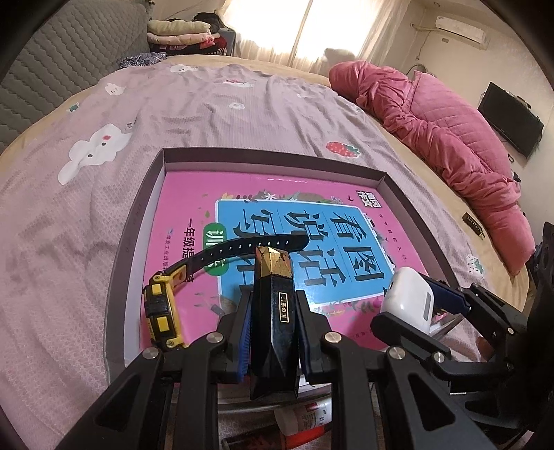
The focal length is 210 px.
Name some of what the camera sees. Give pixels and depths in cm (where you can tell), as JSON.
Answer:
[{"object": "shallow brown tray", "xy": [132, 222], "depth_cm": 13.1}, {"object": "small white bottle", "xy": [305, 415], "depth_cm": 9.1}, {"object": "purple patterned sheet", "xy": [225, 114], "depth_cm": 33.3}, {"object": "pink quilt", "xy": [450, 138]}]

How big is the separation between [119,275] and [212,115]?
330 mm

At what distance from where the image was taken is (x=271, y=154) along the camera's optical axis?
22.6cm

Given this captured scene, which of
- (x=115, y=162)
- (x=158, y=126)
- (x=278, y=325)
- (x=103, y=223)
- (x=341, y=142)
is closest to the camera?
(x=278, y=325)

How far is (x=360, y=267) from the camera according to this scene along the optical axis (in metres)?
0.186

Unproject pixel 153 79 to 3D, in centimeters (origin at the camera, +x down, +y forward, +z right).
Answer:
(-48.3, 41.2, -36.1)

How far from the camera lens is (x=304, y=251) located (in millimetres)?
182

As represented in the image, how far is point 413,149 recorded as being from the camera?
0.599 m

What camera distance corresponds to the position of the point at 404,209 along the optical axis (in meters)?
0.246

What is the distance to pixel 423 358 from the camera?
0.077 metres

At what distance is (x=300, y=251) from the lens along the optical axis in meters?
0.181

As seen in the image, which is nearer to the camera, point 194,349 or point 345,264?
point 194,349

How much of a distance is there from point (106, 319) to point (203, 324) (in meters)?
0.063

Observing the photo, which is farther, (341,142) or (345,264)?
(341,142)

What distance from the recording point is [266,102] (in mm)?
411

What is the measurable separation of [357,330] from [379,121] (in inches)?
33.81

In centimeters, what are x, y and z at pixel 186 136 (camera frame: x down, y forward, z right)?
(-16.0, 27.4, -13.4)

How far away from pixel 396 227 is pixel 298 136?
0.226 metres
